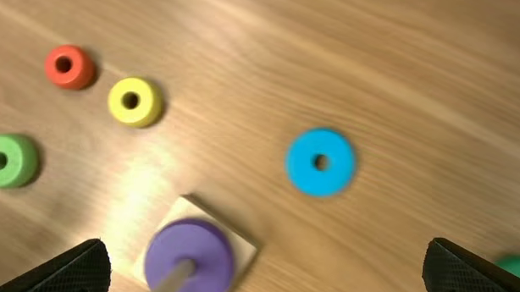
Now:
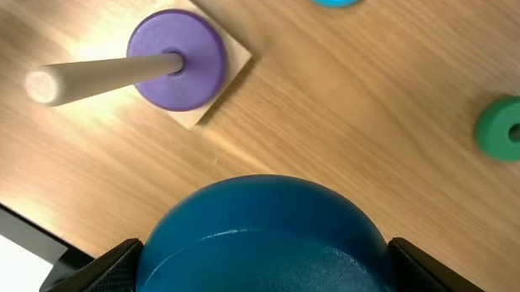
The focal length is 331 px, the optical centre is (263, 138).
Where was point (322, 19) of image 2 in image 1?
[315, 205]
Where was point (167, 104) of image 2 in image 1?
out of view
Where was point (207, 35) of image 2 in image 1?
[214, 241]
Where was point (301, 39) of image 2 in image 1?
[299, 225]
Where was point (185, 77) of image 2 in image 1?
[198, 279]
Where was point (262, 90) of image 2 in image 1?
[270, 275]
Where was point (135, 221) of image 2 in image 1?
out of view
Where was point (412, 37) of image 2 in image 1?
[399, 211]
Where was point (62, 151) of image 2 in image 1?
out of view
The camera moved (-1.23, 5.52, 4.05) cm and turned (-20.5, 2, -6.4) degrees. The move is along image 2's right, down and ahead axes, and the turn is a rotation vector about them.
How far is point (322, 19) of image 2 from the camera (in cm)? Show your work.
Same point in image 1: (315, 205)
Lens distortion: small
Corrected for the turn = (315, 205) rotated by (20.5, -2, 6.4) degrees = (302, 90)
Disparity in y = 90 − 19 = 71 px
Pixels from centre = 90 − 138 = -48 px
Depth = (focal length × move down − pixels from centre × move ahead) / disparity = (331 × 5.52 − (-48) × 4.05) / 71 = (1827.12 − (-194.4)) / 71 = 2021.52 / 71 = 28.5 cm
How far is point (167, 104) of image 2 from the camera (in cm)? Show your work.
Same point in image 1: out of view, so can't triangulate
Depth by eye ≈ 25.5 cm
